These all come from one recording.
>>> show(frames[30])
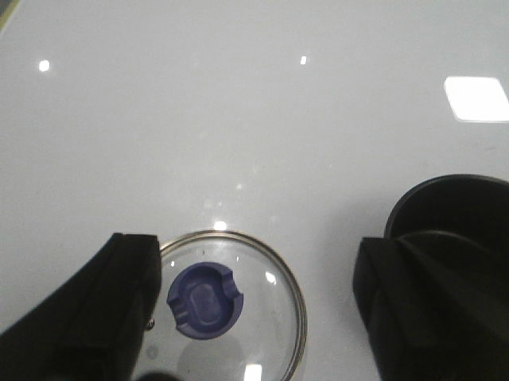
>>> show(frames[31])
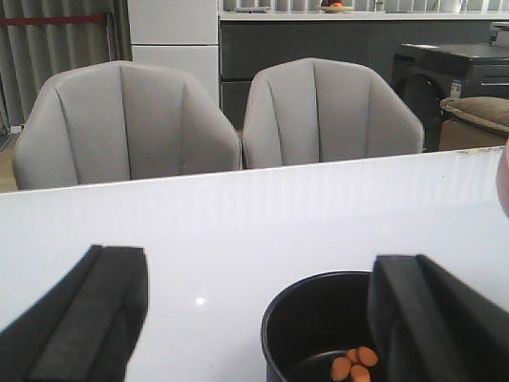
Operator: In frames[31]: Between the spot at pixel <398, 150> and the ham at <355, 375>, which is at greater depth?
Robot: The spot at pixel <398, 150>
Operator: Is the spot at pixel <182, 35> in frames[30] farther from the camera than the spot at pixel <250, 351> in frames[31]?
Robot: Yes
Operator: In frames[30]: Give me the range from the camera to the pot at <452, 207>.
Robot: 371 millimetres
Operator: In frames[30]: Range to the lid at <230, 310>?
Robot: 306 millimetres
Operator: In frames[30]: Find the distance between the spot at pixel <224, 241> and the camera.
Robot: 405 millimetres
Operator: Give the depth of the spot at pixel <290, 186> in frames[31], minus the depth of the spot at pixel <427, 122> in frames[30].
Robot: 332 millimetres
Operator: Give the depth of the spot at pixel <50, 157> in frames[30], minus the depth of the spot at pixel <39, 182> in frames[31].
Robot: -505 millimetres
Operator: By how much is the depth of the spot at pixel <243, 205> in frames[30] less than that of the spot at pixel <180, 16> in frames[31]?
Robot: 2552 millimetres
